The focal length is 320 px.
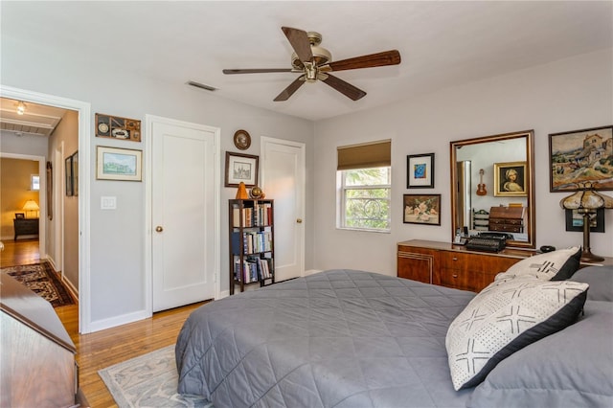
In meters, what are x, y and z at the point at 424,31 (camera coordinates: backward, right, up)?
(-2.47, 0.92, 1.34)

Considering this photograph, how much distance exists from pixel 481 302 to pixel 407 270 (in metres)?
2.41

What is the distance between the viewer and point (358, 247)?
4.66m

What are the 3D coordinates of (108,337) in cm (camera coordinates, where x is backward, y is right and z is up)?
(-288, -179, -121)

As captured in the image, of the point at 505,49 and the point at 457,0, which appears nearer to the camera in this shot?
the point at 457,0

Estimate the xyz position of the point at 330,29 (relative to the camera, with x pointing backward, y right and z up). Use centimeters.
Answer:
(-245, 19, 134)

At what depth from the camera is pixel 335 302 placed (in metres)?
1.94

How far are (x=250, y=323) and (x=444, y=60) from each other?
2868mm

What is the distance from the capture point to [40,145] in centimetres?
613

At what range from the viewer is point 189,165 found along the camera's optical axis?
373cm

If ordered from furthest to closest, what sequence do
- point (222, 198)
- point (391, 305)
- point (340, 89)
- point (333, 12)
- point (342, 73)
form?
point (222, 198)
point (342, 73)
point (340, 89)
point (333, 12)
point (391, 305)

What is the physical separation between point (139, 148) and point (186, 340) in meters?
2.22

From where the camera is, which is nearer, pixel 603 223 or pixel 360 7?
pixel 360 7

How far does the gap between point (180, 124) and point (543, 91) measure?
3782 mm

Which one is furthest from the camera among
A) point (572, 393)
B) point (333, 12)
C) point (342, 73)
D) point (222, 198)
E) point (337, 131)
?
point (337, 131)

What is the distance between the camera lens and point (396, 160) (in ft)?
13.9

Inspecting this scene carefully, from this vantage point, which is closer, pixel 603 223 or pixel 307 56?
pixel 307 56

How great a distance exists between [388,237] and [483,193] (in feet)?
4.28

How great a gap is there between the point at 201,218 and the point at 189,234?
0.23 metres

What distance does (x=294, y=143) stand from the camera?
4.88m

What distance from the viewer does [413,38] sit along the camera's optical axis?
259 cm

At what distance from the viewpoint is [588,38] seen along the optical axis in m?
2.60

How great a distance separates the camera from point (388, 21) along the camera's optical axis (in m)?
2.35
